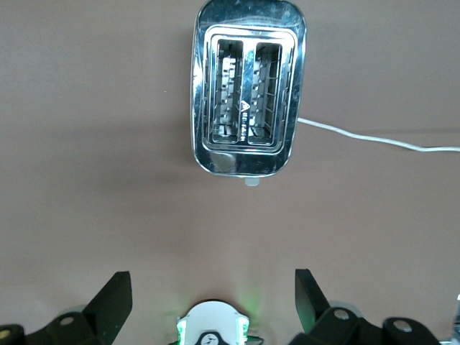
### distance left right from fingers to the chrome-topped cream toaster? Reply in plain English.
Probably 34 mm right.

### Determine the vertical component, in the gripper camera image, of the chrome-topped cream toaster's offset from the gripper's pointing line. Reply in plain English.
152 mm up in the tool frame.

### How deep is the chrome-topped cream toaster relative to the fingertips, in the gripper's pointing direction? Reply in plain English.
Estimated 234 mm.

